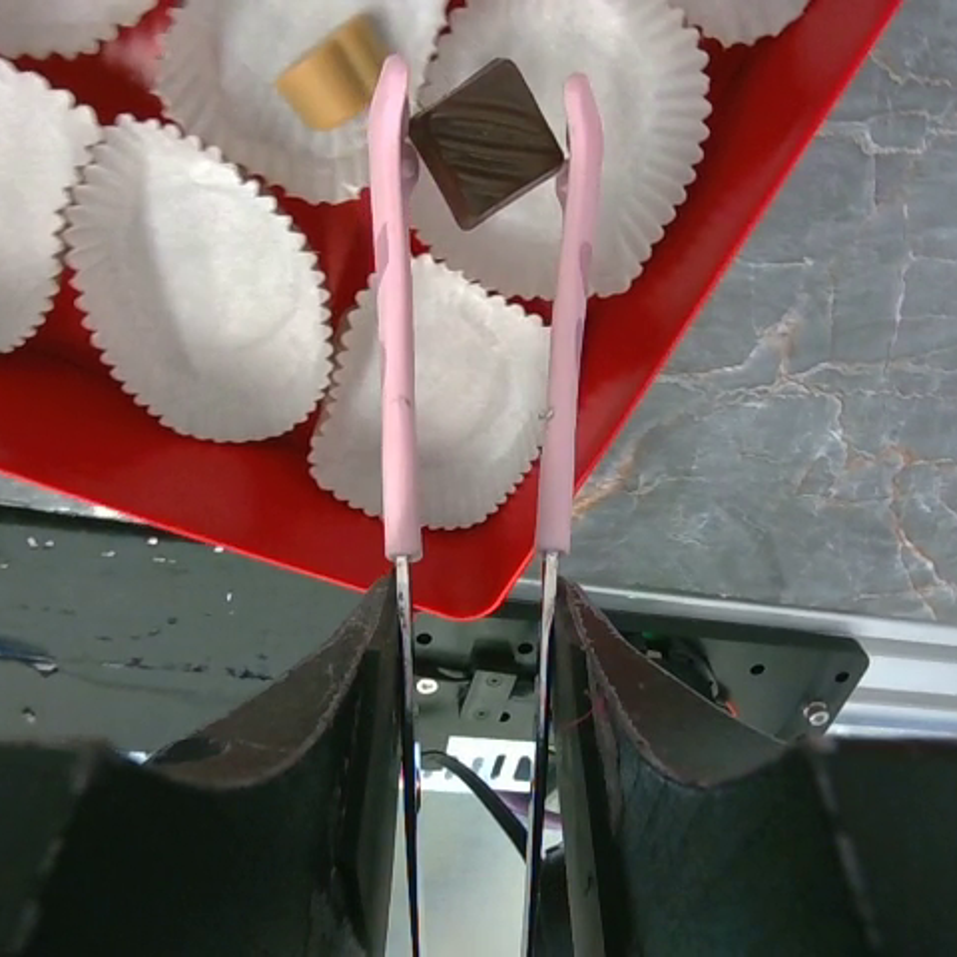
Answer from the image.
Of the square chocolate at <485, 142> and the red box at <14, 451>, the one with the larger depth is the red box.
